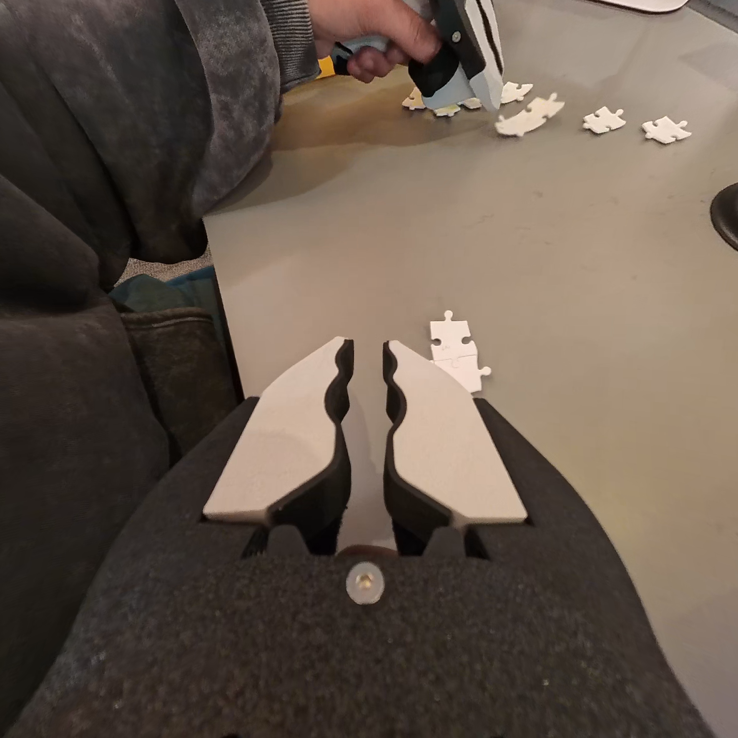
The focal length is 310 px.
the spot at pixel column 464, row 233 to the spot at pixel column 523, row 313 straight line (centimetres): 8
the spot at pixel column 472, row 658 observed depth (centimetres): 4
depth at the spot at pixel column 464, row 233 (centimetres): 25
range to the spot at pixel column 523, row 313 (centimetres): 22
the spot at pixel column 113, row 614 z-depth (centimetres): 5
